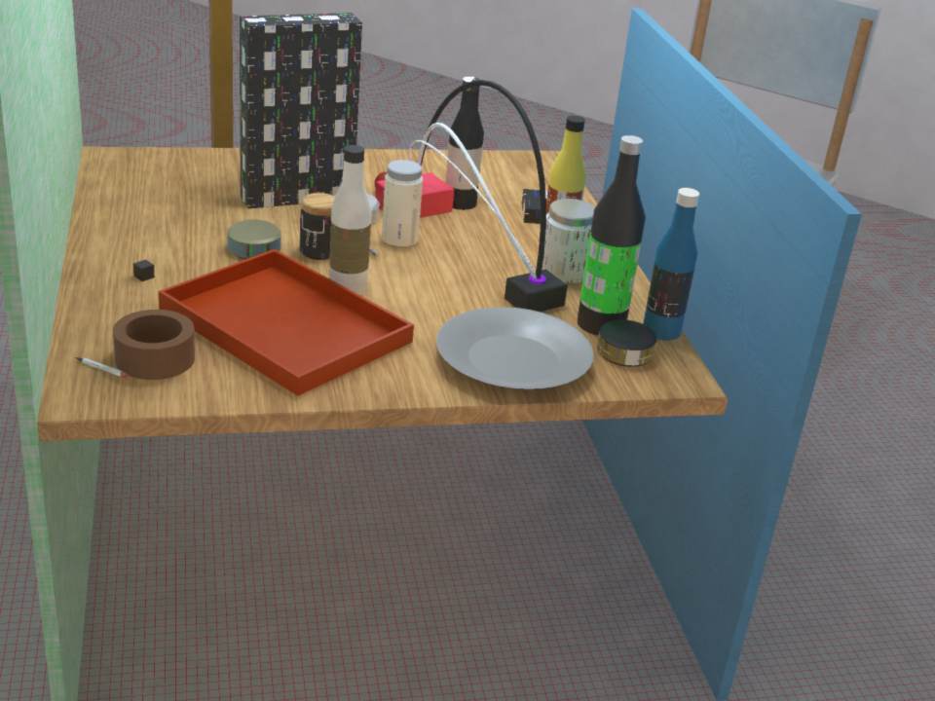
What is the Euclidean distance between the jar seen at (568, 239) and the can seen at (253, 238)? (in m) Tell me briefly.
It's about 0.50 meters.
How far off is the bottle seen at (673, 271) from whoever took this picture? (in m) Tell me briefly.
Depth: 1.82 meters.
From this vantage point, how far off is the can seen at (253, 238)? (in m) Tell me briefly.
It's roughly 1.98 meters from the lens.
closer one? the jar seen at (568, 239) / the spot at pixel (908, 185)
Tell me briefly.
The jar seen at (568, 239) is the nearer one.
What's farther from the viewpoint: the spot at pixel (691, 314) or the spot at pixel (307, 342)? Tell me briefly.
Looks like the spot at pixel (691, 314).
